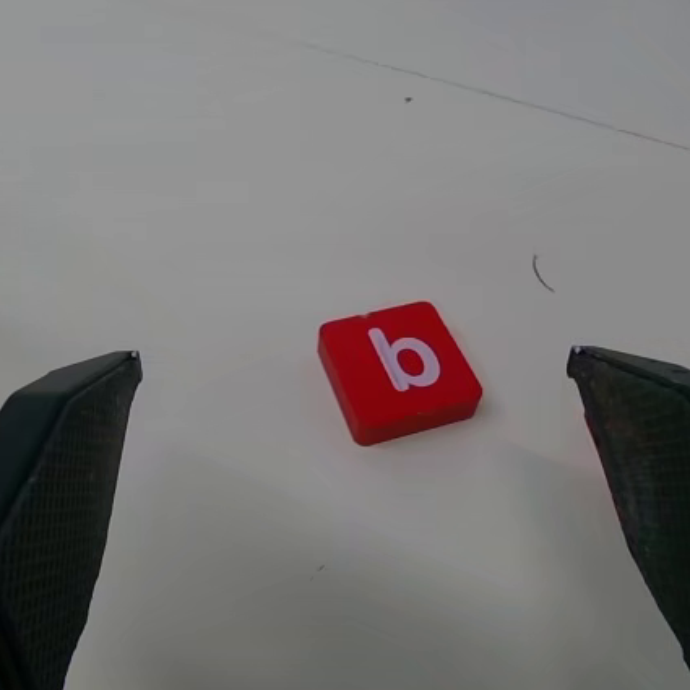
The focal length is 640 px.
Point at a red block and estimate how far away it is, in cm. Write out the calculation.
Location: (403, 380)
Edges: (333, 388), (460, 352)
Span in the image = √((460 - 333)² + (388 - 352)²) = 132 px
True span ≈ 3.2 cm
Distance from the camera = focal length · true span / span in the image = 640 · 3.2 / 132 = 15.5 cm
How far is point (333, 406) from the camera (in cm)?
16.6
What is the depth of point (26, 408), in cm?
7.4
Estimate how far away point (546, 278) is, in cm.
19.2
